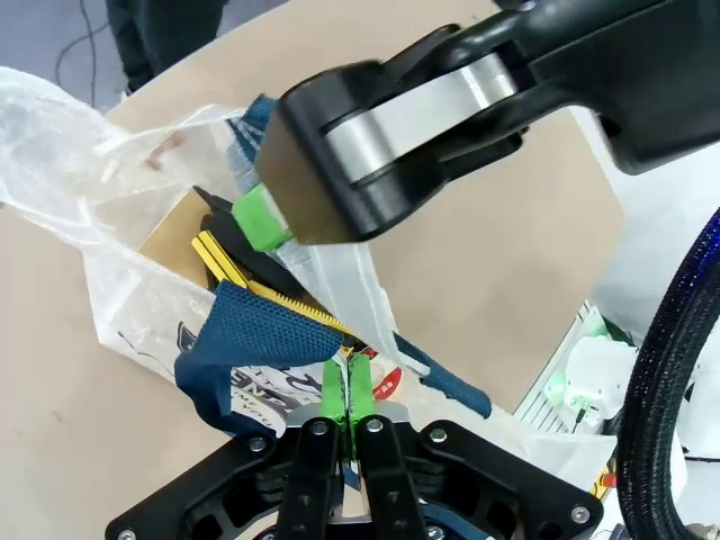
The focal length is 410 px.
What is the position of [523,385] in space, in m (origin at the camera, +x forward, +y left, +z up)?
(0.522, -0.215, -0.132)

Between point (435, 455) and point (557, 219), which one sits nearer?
point (435, 455)

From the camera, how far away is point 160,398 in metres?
0.352

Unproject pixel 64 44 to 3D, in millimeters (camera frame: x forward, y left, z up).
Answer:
(875, 996, 806)

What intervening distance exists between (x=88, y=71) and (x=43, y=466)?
3.954ft

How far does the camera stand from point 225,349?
0.476ft

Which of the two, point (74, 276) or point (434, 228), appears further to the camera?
point (434, 228)

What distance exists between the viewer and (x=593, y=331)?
753 millimetres

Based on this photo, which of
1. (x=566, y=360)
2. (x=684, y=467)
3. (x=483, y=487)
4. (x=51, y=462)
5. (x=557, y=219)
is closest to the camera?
(x=483, y=487)

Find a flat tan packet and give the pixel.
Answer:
(179, 231)

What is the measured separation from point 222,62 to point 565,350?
2.429ft

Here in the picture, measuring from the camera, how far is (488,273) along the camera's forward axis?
502 mm

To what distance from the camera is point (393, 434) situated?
10.4 centimetres

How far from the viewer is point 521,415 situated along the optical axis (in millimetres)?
678

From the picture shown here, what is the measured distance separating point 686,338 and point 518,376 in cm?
44.3

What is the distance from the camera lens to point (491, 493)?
9.0 centimetres

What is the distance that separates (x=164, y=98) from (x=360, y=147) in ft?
1.308

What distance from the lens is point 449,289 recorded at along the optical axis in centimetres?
47.8
